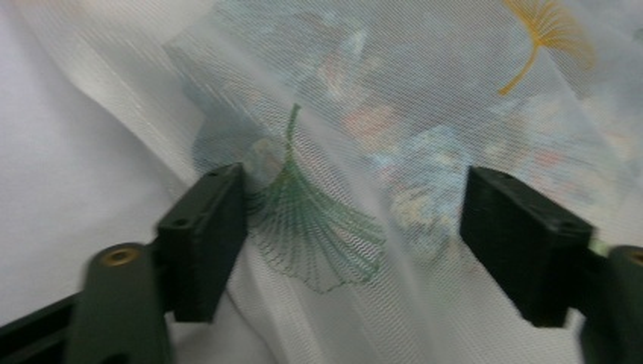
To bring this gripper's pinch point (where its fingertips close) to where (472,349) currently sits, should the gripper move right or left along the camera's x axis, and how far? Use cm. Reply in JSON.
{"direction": "right", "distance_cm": 3.7}

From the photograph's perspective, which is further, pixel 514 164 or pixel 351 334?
pixel 514 164

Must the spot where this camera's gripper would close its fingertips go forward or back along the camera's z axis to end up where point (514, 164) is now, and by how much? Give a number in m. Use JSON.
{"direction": "forward", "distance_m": 0.027}

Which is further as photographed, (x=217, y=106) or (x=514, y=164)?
(x=514, y=164)

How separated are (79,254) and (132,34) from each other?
70 millimetres

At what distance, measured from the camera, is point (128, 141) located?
10.1cm

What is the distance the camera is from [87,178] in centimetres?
10.9

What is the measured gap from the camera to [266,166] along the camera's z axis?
0.327ft

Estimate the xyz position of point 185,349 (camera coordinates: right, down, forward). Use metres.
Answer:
(-0.040, 0.050, 0.097)

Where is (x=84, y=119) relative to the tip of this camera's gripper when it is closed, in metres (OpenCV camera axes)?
(-0.092, -0.029, 0.000)

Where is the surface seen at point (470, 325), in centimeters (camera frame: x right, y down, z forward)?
(4.7, 4.5, 10.2)

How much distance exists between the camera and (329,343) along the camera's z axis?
9.2 cm

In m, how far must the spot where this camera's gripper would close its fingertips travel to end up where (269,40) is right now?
0.066

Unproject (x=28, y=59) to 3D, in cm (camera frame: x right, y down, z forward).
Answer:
(-10.8, -4.5, 12.0)

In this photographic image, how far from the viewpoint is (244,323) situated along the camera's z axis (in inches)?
3.55

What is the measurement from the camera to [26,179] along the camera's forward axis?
0.344ft

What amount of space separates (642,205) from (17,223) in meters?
0.248

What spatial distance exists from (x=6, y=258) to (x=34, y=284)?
0.012 m

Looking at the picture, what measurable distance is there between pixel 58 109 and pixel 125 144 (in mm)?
39

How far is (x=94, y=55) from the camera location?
0.101 meters

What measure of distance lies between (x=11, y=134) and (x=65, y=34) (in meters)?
0.038

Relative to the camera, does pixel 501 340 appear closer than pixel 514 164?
Yes

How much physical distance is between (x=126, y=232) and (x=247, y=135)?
51 mm

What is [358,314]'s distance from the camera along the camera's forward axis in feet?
0.311

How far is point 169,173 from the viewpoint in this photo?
3.90 inches
